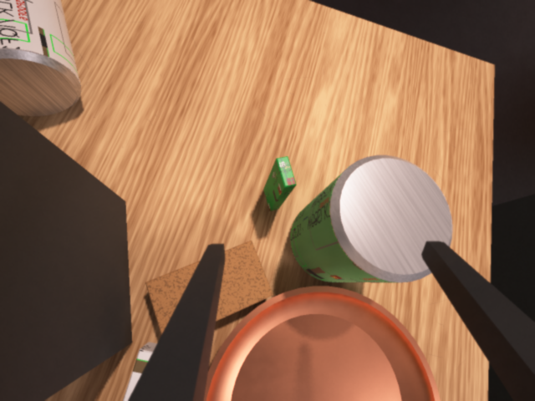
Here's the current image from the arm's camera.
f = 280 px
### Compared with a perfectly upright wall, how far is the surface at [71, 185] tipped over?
0°

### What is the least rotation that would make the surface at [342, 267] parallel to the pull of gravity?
0°

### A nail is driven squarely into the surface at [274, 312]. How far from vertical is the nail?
38°

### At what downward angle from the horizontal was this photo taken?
72°

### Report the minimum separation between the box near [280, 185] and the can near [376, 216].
1.7 centimetres

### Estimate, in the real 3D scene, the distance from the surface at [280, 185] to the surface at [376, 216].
7.3 centimetres

